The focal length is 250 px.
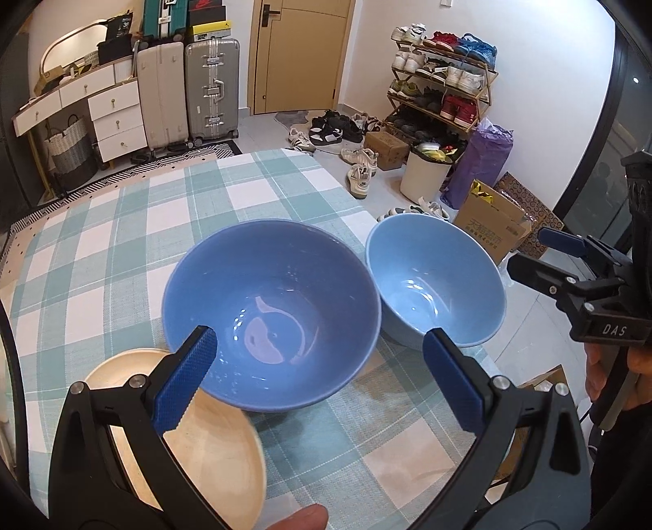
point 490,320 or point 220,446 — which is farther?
point 490,320

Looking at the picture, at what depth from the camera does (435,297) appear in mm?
346

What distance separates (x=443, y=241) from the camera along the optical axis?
0.351 meters

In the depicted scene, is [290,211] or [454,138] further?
[454,138]

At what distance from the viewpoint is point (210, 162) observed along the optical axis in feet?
1.878

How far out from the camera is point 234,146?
177.1 cm

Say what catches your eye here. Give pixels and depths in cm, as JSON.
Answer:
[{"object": "checked table", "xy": [122, 228], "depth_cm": 38.4}, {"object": "darker bowl", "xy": [271, 314], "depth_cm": 29.9}, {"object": "lighter bowl", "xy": [435, 281], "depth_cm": 35.5}, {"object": "cream plate", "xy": [203, 444], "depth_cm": 18.4}]

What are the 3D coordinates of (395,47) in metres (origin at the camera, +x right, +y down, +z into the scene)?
(0.779, -2.058, 1.739)

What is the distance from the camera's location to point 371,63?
6.928 feet

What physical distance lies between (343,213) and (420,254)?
0.611ft

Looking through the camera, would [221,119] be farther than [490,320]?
Yes

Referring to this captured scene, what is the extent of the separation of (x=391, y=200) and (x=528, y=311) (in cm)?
116.0

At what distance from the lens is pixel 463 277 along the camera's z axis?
0.327m

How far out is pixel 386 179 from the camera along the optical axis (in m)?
1.720

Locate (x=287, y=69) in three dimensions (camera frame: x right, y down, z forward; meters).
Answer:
(-0.324, -2.025, 2.168)

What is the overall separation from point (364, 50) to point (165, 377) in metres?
3.185

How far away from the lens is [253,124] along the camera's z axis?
7.086ft

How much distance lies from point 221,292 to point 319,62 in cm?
300.6
